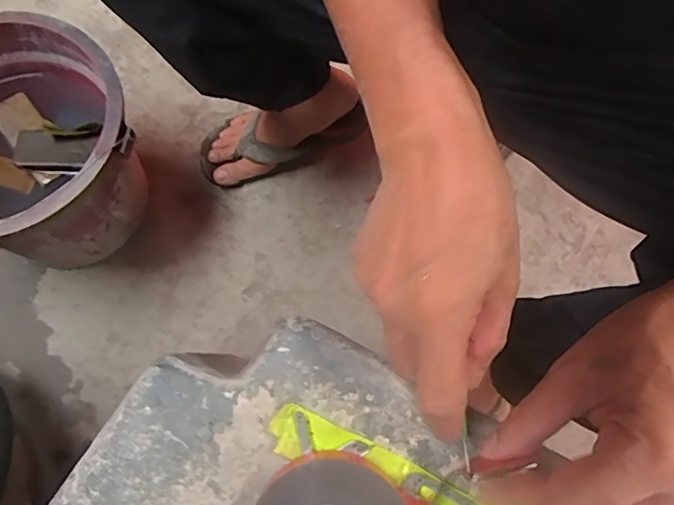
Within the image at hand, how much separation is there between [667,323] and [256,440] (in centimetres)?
20.5

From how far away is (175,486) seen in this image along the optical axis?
0.261 metres

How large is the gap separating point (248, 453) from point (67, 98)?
55.2cm

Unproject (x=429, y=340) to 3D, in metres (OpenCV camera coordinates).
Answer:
(0.040, 0.038, 0.221)

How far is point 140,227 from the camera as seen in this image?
0.702 m

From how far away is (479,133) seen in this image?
236 mm

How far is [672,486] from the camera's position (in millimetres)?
194

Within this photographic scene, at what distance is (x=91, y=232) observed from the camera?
1.972ft

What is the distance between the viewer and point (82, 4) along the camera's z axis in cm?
81.8

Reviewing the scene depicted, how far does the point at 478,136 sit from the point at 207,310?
52.3 cm

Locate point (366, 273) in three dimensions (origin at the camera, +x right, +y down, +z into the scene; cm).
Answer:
(1.4, 1.0, 24.8)

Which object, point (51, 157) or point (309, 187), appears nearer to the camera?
point (51, 157)

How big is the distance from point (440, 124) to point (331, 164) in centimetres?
53.1

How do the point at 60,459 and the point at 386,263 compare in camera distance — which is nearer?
the point at 386,263

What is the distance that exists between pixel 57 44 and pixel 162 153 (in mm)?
208

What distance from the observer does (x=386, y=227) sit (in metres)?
0.246

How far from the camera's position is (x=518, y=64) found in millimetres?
364

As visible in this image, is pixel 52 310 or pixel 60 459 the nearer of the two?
pixel 60 459

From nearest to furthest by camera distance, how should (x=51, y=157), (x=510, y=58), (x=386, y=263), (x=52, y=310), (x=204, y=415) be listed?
(x=386, y=263) → (x=204, y=415) → (x=510, y=58) → (x=51, y=157) → (x=52, y=310)

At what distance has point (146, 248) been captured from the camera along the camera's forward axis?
2.291ft

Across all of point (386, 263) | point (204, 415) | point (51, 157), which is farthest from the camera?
point (51, 157)

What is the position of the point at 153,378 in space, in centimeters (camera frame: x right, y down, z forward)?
(-10.1, 6.9, 27.1)

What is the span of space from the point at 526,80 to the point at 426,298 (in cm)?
22.6
